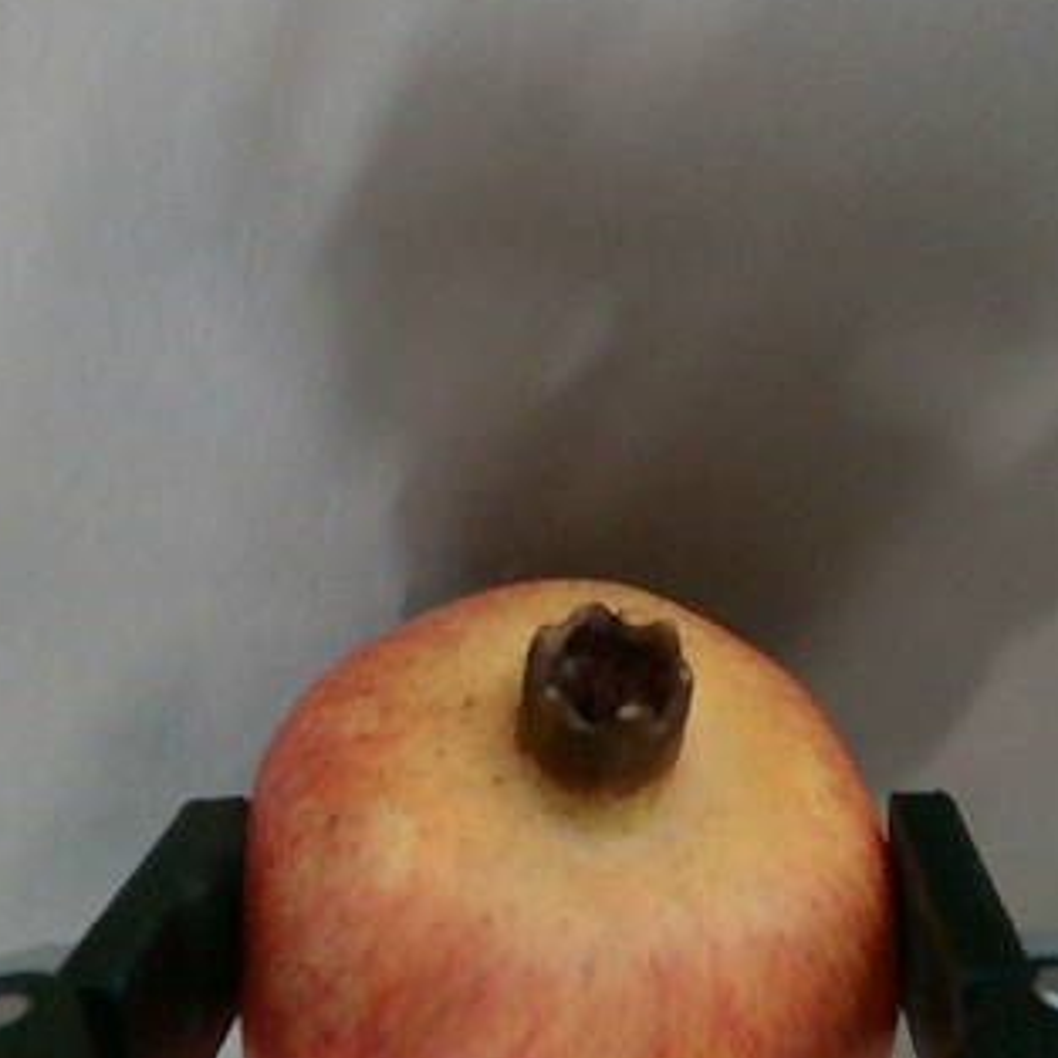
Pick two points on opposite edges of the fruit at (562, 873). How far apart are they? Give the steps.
Real size ≈ 6.5 cm
Edges: (248, 873), (887, 873)
Size in the image = 887 - 248 = 639 px
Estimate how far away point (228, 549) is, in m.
0.175
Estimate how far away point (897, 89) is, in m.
0.147
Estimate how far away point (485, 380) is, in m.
0.163
